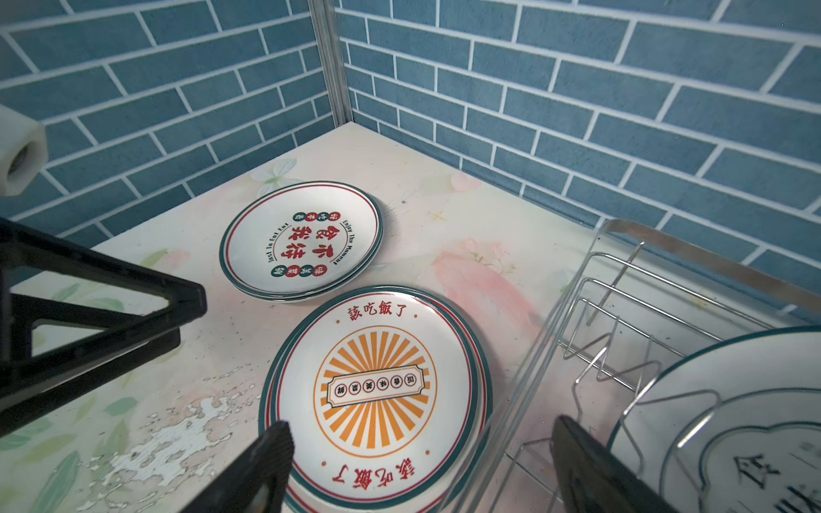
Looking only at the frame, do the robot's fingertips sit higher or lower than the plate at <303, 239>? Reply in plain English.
In the frame, the robot's fingertips appear lower than the plate at <303, 239>.

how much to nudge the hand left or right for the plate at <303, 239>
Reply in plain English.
Laterally, the plate at <303, 239> lies away from the gripper tips by 15.0 cm left.

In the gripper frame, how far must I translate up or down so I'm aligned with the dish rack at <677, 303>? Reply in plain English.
The up/down offset of the dish rack at <677, 303> from the tool axis, in the gripper's frame, is 9.5 cm down.

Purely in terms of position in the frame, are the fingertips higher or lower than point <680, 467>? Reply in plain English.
In the frame, the fingertips appear higher than point <680, 467>.

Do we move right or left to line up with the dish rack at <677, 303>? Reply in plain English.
Relative to my fingers, the dish rack is on my right.

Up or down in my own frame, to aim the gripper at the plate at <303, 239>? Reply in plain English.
For pointing at the plate at <303, 239>, the required vertical shift in the gripper's own frame is down.

